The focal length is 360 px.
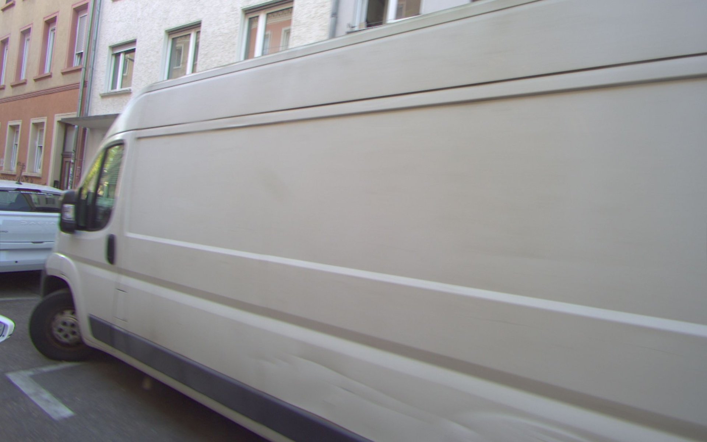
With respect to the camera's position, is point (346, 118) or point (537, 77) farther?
point (346, 118)

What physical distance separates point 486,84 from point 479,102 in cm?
5

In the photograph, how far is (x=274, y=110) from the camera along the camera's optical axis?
6.34 ft

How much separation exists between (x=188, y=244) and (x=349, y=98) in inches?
52.9

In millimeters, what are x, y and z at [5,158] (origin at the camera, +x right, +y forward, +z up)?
(-13633, 14179, 2700)

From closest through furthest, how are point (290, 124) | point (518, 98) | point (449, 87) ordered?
point (449, 87)
point (518, 98)
point (290, 124)

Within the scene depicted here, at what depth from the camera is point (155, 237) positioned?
2422 mm

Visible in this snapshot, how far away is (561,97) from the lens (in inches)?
41.7

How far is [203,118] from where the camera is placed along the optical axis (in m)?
2.23

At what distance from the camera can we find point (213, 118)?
219 cm

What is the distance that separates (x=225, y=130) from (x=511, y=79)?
64.0 inches

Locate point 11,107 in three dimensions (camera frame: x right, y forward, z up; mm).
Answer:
(-13276, 14047, 4575)

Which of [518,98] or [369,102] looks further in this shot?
[369,102]

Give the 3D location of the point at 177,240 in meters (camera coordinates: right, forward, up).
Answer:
(-1.12, 2.30, -0.06)

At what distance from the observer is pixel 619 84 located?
1.14m

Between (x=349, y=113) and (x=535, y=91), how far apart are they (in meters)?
0.71

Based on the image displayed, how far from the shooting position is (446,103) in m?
1.19

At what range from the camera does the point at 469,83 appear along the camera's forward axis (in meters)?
1.14

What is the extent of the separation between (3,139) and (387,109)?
19313 millimetres

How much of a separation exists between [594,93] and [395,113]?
25.6 inches

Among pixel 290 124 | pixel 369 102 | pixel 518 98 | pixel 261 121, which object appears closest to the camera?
pixel 518 98

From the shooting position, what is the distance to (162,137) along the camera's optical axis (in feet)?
8.07

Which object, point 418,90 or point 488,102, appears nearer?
point 488,102
